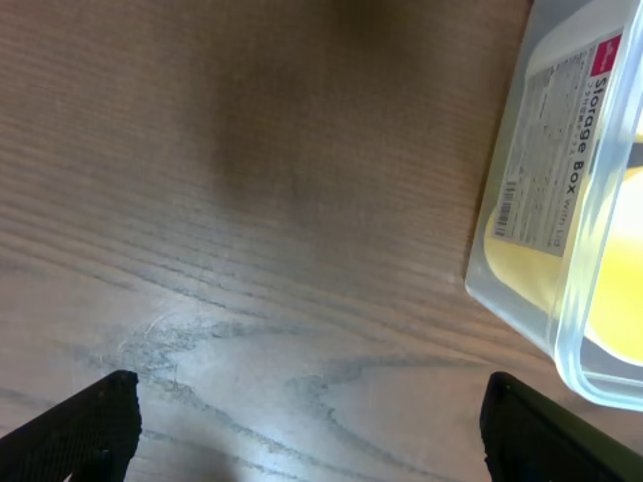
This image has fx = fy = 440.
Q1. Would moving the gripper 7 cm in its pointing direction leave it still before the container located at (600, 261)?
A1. No.

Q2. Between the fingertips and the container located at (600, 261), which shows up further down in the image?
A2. The fingertips.

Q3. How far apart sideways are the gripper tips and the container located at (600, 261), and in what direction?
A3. 9.4 cm to the right.

